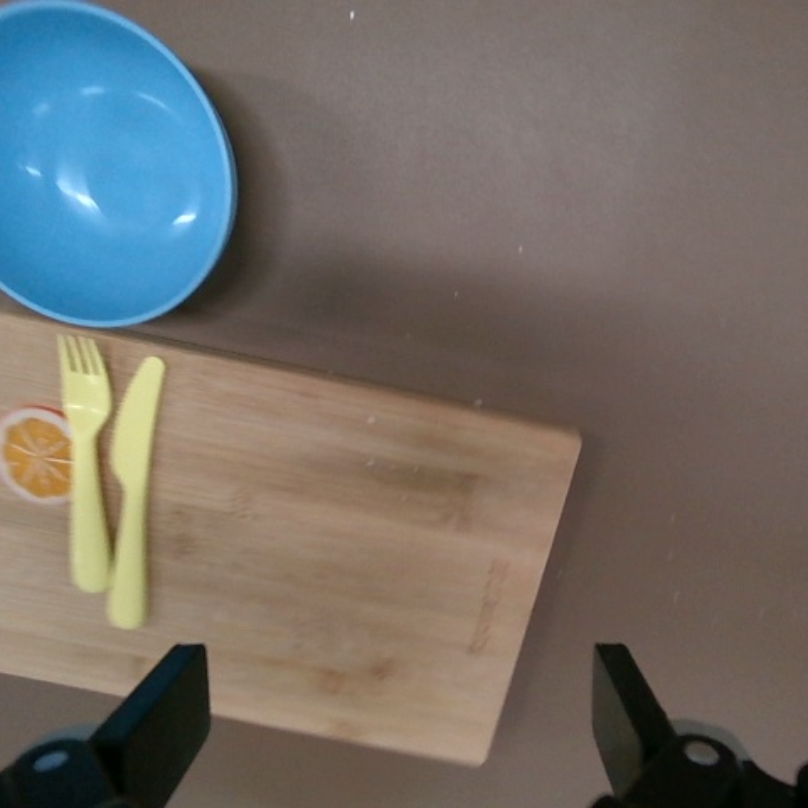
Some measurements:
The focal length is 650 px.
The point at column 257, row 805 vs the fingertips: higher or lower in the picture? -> The point at column 257, row 805 is lower in the picture.
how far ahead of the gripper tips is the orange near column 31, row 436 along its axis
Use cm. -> 20.0 cm ahead.
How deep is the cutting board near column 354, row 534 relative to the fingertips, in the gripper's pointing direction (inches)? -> That'd be 8.3 in.
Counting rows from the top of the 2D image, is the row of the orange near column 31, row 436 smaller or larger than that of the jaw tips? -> The row number is smaller for the orange near column 31, row 436.
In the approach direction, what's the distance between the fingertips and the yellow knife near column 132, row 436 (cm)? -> 19.9 cm forward.
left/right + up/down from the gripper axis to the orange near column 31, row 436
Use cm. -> In the gripper's frame, pointing the fingers straight at the orange near column 31, row 436 calls for a shift of 22.0 cm to the left and 3.0 cm up.
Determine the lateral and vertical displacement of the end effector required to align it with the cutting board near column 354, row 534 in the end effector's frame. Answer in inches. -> Aligning the claw with the cutting board near column 354, row 534 in the tool frame takes 1.6 in to the left and 1.1 in down.
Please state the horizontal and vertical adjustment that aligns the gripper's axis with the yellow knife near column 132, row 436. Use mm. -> In the gripper frame, pointing the fingers straight at the yellow knife near column 132, row 436 calls for a shift of 162 mm to the left and 31 mm up.
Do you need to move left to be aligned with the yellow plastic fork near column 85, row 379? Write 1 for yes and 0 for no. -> 1
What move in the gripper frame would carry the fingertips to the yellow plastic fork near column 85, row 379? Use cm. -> You'd move 18.3 cm to the left, 6.3 cm up and 19.0 cm forward.
